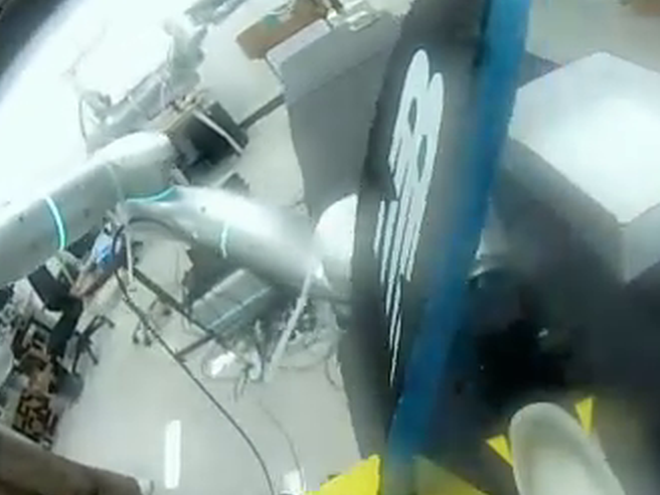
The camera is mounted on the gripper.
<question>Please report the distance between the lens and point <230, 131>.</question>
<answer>The camera is 441.7 cm from point <230, 131>.</answer>
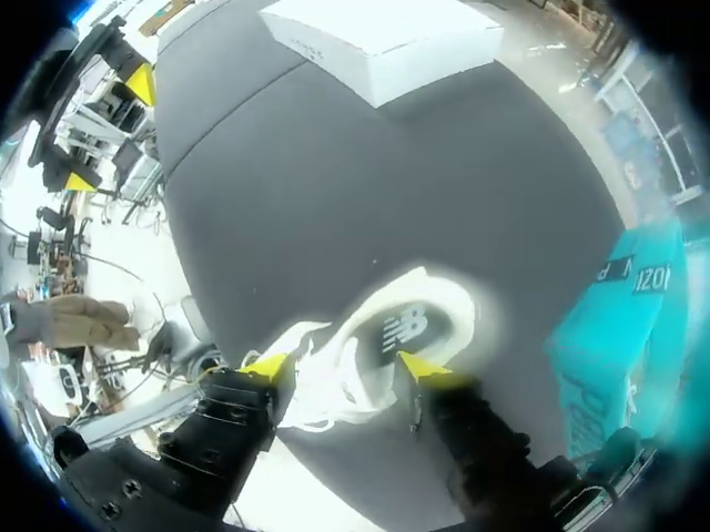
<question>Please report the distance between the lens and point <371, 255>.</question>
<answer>The camera is 26.6 cm from point <371, 255>.</answer>
